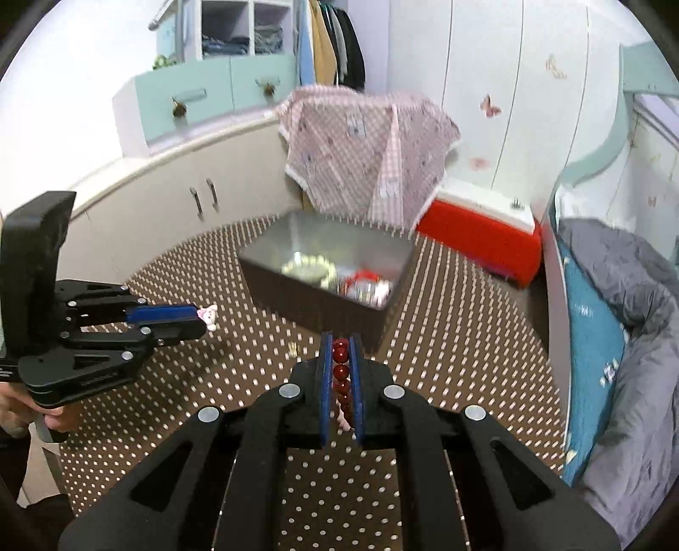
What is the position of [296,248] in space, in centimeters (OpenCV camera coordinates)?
(-5.0, -3.4, 31.3)

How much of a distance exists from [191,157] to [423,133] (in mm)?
925

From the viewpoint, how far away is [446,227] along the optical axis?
127.5cm

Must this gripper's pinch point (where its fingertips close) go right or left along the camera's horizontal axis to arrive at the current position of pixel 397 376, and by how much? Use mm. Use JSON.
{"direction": "right", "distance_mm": 50}

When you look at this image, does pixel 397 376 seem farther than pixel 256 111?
No

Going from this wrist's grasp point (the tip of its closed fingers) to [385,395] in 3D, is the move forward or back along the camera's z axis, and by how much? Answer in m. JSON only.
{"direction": "back", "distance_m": 0.060}

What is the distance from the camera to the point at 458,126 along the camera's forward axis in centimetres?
120.4

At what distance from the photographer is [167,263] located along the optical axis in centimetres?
32.1

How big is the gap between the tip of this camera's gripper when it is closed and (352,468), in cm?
10.7

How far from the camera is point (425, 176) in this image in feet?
3.735

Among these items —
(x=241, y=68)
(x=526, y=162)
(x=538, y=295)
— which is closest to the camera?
(x=241, y=68)

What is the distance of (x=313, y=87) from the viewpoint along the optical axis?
0.918 metres

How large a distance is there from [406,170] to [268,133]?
1.821 feet

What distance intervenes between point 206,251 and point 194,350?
0.545 ft

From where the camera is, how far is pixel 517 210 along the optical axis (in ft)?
3.708

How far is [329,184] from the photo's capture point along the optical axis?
1035 mm

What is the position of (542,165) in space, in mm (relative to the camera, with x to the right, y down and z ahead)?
(1144, -622, 1038)

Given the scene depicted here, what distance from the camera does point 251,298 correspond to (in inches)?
10.94

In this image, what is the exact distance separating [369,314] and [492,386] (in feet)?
0.460

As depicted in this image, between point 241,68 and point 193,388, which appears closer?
point 193,388

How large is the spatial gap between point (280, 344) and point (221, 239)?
20.9 centimetres

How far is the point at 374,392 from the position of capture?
0.074 meters

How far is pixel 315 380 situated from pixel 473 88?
1588mm

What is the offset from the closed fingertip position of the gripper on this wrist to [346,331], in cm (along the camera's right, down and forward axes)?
(0.5, 1.0, 9.0)

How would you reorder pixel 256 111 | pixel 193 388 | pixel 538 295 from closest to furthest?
pixel 193 388
pixel 256 111
pixel 538 295

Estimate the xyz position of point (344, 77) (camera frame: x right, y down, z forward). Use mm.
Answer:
(32, -1040, 1085)

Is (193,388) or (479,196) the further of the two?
(479,196)
